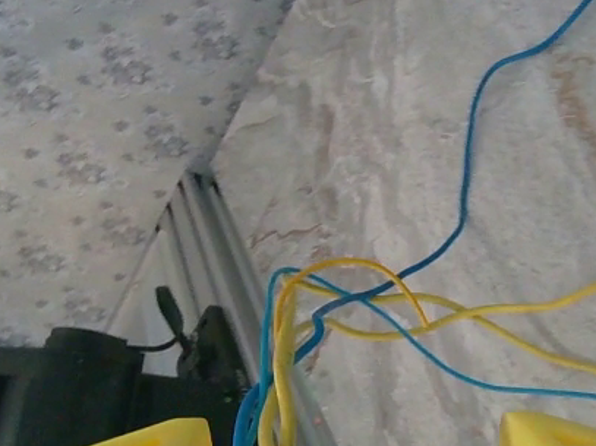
- Along the viewing direction, how far away is the spot at pixel (x=258, y=24)? No need to be exact. Reply in plain English.
- 571 millimetres or so.
- Camera-wise, the spot at pixel (x=248, y=56) or the spot at pixel (x=390, y=269), which is closer? Reply in plain English.
- The spot at pixel (x=390, y=269) is closest.
- Estimate the distance that separates the spot at pixel (x=248, y=63) and the spot at pixel (x=252, y=189). No need to be exact. Reply in plain English.
- That's roughly 181 millimetres.
- What's the depth of the spot at pixel (x=552, y=230) in this frame? No need to be exact. Reply in plain English.
- The camera is 221 millimetres from the spot at pixel (x=552, y=230).
- Measured from the camera, is the spot at pixel (x=248, y=63) farther than the spot at pixel (x=252, y=189)?
- yep
- the depth at the spot at pixel (x=85, y=164)? No need to be exact. Reply in plain English.
- Looks like 594 millimetres.
